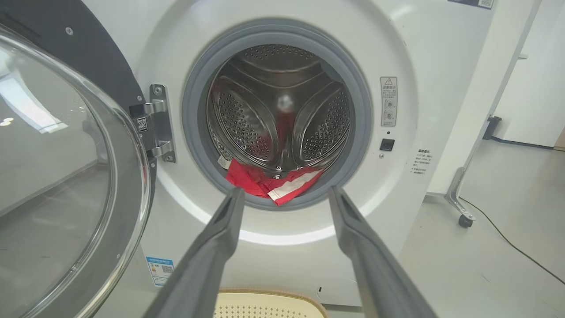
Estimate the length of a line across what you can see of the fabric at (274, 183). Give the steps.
Real span ≈ 14.8 cm
Edges: (226, 179), (308, 187)
Span in the image = √((308 − 226)² + (187 − 179)²) = 82 px
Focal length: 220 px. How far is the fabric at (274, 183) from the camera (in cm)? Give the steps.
Depth = focal length × real span / span in the image = 220 × 14.8 / 82 = 39.7 cm
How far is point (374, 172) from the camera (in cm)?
35.8
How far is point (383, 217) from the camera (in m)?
0.393
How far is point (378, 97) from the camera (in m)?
0.316
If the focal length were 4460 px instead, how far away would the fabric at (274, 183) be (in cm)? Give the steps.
Depth = focal length × real span / span in the image = 4460 × 14.8 / 82 = 805.0 cm
